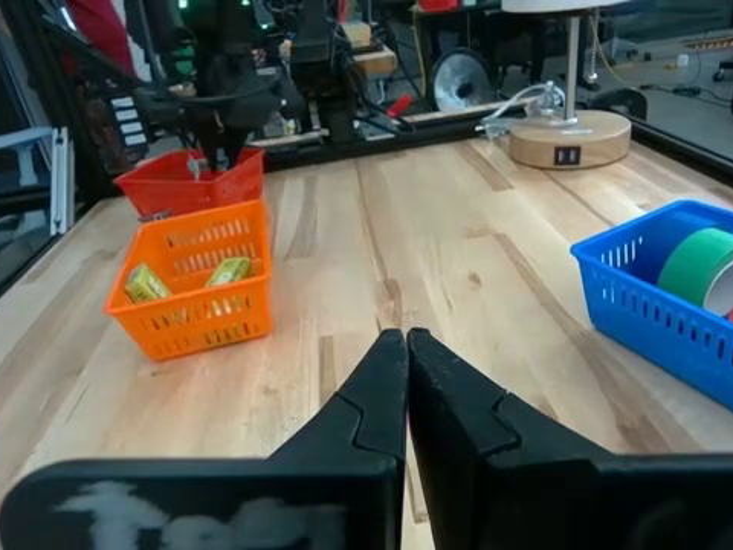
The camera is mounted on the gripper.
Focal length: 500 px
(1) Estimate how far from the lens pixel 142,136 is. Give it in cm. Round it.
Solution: Roughly 72 centimeters.
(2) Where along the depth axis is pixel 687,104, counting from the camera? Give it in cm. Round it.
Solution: Maybe 349 centimeters.
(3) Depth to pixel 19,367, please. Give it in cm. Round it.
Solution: Close to 38 centimeters.
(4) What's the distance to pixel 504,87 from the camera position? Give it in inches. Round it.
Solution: That's 136 inches.
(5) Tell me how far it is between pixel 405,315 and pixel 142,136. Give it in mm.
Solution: Roughly 553 millimeters in a straight line.
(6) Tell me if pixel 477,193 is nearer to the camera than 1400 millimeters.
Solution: yes
